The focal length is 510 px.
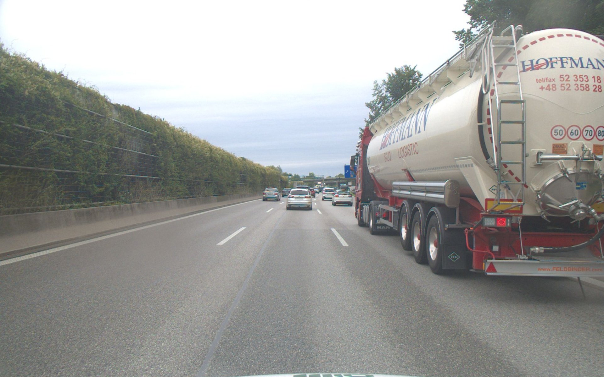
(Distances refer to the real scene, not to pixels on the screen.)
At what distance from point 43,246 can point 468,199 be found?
1001 cm

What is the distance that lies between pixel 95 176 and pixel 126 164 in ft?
11.1

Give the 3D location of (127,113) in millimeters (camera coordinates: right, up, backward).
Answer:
(-7678, 2942, -21709)

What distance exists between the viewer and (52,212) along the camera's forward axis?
13374mm

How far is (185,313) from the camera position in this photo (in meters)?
6.17

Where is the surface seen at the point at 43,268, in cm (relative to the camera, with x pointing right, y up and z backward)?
(-488, -146, -940)

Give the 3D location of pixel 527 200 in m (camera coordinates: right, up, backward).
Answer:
(2.83, -0.19, -6.51)

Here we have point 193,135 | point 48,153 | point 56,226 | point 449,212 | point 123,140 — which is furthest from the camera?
point 193,135

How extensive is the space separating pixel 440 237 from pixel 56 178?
11061 mm

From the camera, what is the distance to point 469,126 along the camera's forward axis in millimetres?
7590

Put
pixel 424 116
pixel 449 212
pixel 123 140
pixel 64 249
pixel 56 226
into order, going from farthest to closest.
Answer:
1. pixel 123 140
2. pixel 56 226
3. pixel 64 249
4. pixel 424 116
5. pixel 449 212

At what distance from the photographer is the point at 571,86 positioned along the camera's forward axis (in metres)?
6.02

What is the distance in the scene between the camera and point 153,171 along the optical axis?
82.4 ft

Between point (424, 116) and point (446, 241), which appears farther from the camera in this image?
point (424, 116)

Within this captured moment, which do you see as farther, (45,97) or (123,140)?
(123,140)

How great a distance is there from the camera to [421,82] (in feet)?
36.0

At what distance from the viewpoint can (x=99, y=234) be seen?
15.6m

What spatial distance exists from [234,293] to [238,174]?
153 ft

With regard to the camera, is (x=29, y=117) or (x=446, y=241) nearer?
(x=446, y=241)

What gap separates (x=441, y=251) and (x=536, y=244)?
276 centimetres

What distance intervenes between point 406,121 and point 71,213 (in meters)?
9.56

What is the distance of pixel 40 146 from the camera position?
13546mm

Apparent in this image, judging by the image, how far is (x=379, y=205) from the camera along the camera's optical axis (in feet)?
52.8
